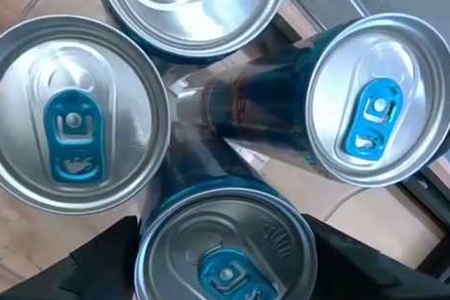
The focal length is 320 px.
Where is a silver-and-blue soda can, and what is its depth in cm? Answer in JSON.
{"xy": [338, 105], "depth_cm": 9.4}
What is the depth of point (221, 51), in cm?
8.5
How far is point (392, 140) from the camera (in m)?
0.100
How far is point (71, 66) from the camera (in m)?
0.080
